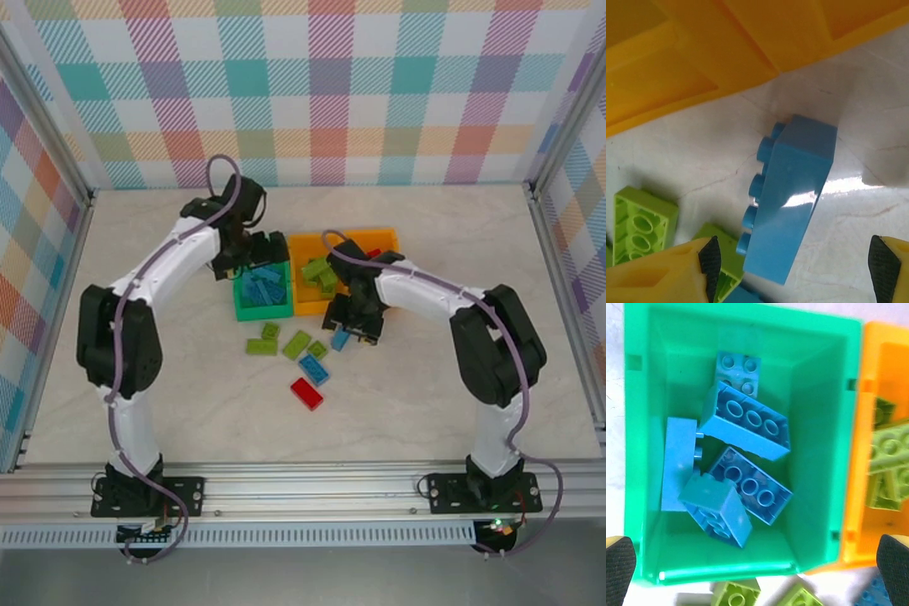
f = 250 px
For the fingers to point straight at the orange container seen at 716,38, how much horizontal and vertical travel is needed?
=> left 1.7cm, up 7.1cm
aim check on the blue lego seen at 789,196, tolerance 4cm
Yes or no?
=> yes
